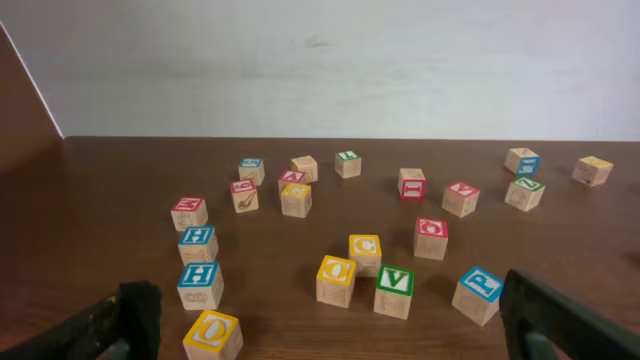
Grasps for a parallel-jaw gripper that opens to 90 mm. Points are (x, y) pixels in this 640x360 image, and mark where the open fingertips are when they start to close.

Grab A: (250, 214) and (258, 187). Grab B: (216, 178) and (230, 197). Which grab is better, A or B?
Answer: A

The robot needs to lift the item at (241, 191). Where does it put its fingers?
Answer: [[225, 204], [265, 197]]

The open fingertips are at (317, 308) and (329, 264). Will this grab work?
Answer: Yes

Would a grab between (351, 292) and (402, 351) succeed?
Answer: No

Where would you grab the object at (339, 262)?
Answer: [[309, 281], [364, 294]]

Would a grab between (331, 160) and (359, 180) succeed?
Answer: Yes

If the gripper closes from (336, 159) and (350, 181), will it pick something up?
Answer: Yes

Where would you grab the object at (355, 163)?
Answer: [[329, 168], [367, 169]]

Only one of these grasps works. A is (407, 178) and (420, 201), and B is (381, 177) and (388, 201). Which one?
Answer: A

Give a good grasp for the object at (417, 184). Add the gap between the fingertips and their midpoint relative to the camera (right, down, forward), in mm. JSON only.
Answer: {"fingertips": [[390, 189], [428, 189]], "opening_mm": 52, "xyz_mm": [123, 12, 449]}

